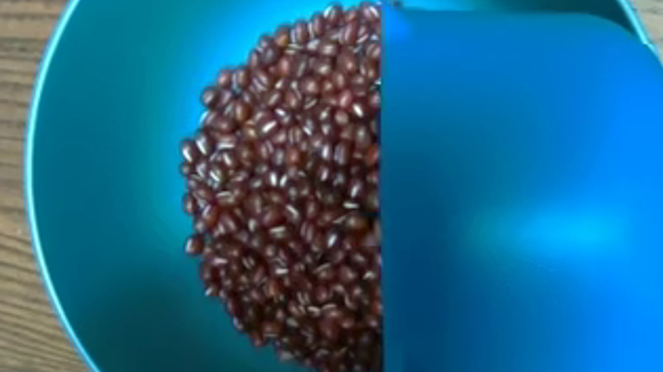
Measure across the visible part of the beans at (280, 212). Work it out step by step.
Physical size ≈ 10.8 cm
Edge pixels: (280, 28), (280, 358)
Size in the image = 358 - 28 = 330 px
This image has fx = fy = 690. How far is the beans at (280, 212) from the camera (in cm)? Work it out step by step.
Distance from the camera = focal length * physical size / size in the image = 690 * 10.8 / 330 = 22.6 cm
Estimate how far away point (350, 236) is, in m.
0.217
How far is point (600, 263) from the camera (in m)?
0.093
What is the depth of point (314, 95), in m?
0.222
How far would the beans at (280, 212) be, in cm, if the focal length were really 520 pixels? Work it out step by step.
Distance from the camera = focal length * physical size / size in the image = 520 * 10.8 / 330 = 17.0 cm
